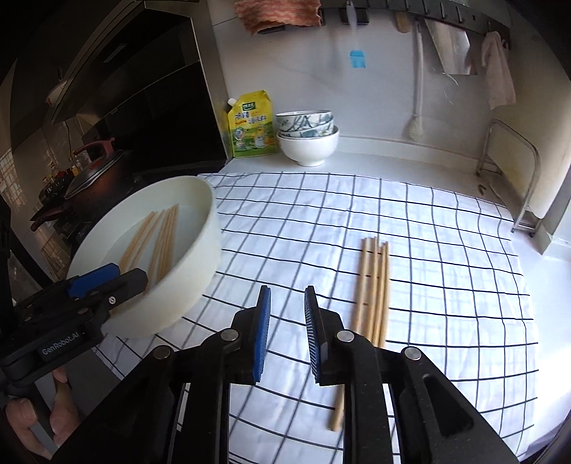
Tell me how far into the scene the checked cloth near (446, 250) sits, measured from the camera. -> Estimated at 25.3 cm.
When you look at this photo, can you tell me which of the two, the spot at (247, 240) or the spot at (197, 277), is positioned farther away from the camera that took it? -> The spot at (247, 240), I'd say.
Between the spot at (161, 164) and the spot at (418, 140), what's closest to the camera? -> The spot at (418, 140) is the nearer one.
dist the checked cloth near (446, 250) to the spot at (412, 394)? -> Around 28.3 cm.
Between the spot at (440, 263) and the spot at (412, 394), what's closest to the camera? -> The spot at (412, 394) is closer to the camera.
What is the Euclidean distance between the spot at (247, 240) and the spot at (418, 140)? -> The distance is about 44.2 cm.
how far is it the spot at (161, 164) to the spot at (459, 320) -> Straight line: 84.0 cm.
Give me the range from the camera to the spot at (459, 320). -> 18.2 cm, roughly.
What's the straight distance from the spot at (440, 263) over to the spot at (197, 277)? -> Estimated: 30.6 cm.
